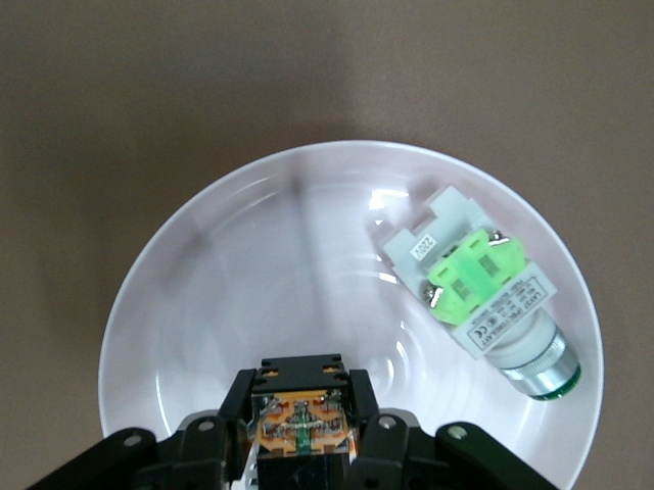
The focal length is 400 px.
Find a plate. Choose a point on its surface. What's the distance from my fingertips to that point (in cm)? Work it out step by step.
Where the fingertips would meet: pixel (303, 390), depth ≈ 16.4 cm
Plate: pixel (267, 267), depth ≈ 14.9 cm
Ahead = object depth − fingertip depth = 14.9 − 16.4 = -1.5 cm
Right of the fingertips ≈ -1.3 cm
Down from the fingertips ≈ -5.2 cm
Distance = √(ahead² + right² + down²) = √((-1.5)² + (-1.3)² + (-5.2)²) = 5.6 cm
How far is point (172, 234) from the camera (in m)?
0.133
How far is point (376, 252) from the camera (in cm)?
15.1
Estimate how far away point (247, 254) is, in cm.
14.7
